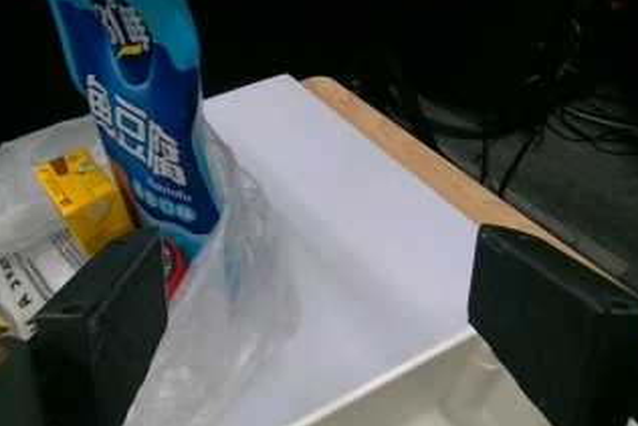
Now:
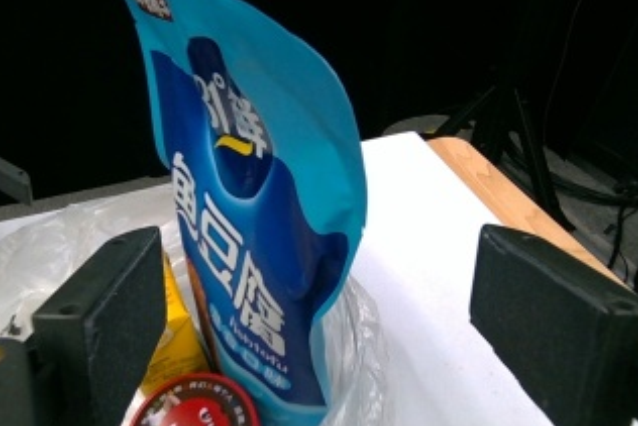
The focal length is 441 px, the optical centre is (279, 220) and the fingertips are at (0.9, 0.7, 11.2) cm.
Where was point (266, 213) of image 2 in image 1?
[156, 84]
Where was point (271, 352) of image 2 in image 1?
[177, 187]
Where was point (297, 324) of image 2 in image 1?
[186, 146]
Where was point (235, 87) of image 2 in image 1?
[122, 0]
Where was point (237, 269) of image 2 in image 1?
[146, 139]
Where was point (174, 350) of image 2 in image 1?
[110, 223]
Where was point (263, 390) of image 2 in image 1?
[180, 233]
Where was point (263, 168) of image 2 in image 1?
[149, 55]
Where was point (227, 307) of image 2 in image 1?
[143, 172]
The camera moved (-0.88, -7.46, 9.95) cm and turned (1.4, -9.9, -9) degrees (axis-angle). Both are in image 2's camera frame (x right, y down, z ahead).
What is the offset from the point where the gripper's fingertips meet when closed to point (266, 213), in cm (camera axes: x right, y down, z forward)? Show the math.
Same point in image 1: (156, 84)
Lens distortion: small
With the camera's turn undone = (156, 84) rotated by (-1.4, 9.9, 9) degrees = (256, 88)
Disparity in y = 88 - 213 = -125 px
Pixels from centre = 88 - 220 = -132 px
Depth = (focal length * move down - pixels from centre * move ahead) / disparity = (441 * (-7.46) - (-132) * 9.95) / (-125) = (-3289.86 - (-1313.4)) / (-125) = -1976.46 / (-125) = 15.8 cm
Right of the camera = (x - centre x) * depth / focal length = (266 - 279) * 15.8 / 441 = -0.5 cm
Down from the camera = (y - centre y) * depth / focal length = (213 - 220) * 15.8 / 441 = -0.3 cm
From the fingertips = (right, down, depth) - fingertips = (-0.5, -0.3, 15.8) - (0.9, 0.7, 11.2) = (-1.4, -1.0, 4.6) cm
Between the fingers? no
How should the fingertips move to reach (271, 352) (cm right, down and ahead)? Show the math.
Same point in image 1: (177, 187)
Lens distortion: small
With the camera's turn undone = (177, 187) rotated by (-1.4, 9.9, 9) degrees = (260, 189)
Disparity in y = 189 - 352 = -163 px
Pixels from centre = 189 - 220 = -31 px
Depth = (focal length * move down - pixels from centre * move ahead) / disparity = (441 * (-7.46) - (-31) * 9.95) / (-163) = (-3289.86 - (-308.45)) / (-163) = -2981.41 / (-163) = 18.3 cm
Right of the camera = (x - centre x) * depth / focal length = (271 - 279) * 18.3 / 441 = -0.3 cm
Down from the camera = (y - centre y) * depth / focal length = (352 - 220) * 18.3 / 441 = 5.5 cm
From the fingertips = (right, down, depth) - fingertips = (-0.3, 5.5, 18.3) - (0.9, 0.7, 11.2) = (-1.2, 4.8, 7.1) cm
Between the fingers? no
